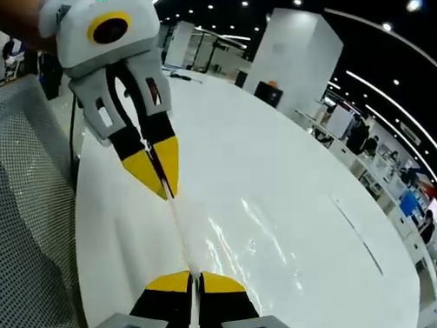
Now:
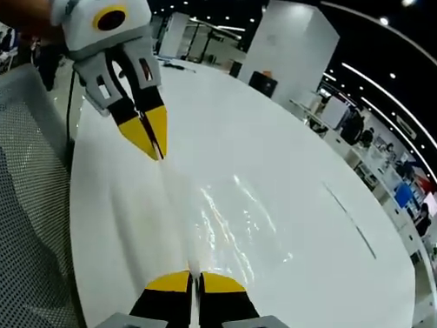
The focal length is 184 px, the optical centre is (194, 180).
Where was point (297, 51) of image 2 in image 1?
[302, 60]
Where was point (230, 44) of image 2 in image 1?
[236, 54]
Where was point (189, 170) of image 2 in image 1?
[197, 193]
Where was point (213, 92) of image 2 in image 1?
[219, 105]
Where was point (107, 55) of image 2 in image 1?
[108, 72]
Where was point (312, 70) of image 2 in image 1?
[316, 78]
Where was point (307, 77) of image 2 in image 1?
[312, 86]
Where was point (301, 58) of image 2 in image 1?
[306, 67]
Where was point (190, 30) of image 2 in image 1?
[195, 39]
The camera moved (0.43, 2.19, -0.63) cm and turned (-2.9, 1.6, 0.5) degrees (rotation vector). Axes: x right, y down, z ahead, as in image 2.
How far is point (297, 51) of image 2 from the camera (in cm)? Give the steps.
Match in image 1: (302, 60)
Lens distortion: too large to triangulate
Depth ≈ 171.0 cm
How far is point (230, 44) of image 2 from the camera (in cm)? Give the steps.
Match in image 1: (236, 54)
Lens distortion: too large to triangulate
Depth ≈ 390.2 cm
